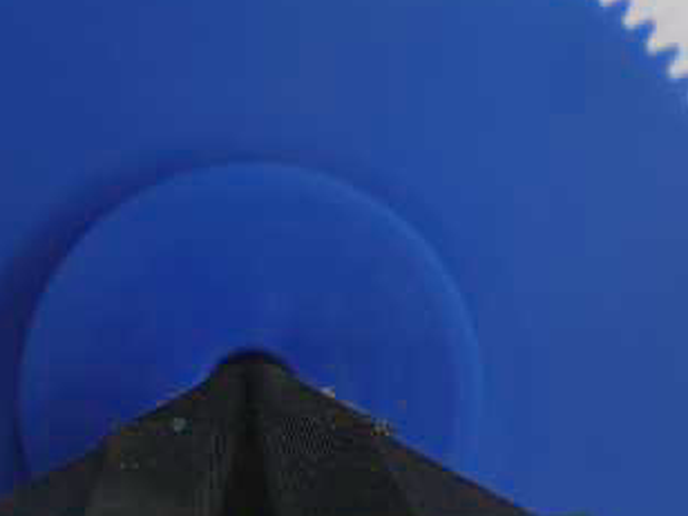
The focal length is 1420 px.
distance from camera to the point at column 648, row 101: 19.2 cm.
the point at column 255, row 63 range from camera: 18.6 cm.
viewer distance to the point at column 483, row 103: 18.9 cm.
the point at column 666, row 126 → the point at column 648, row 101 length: 0.4 cm.
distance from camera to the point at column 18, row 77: 18.3 cm.
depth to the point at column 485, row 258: 18.5 cm.
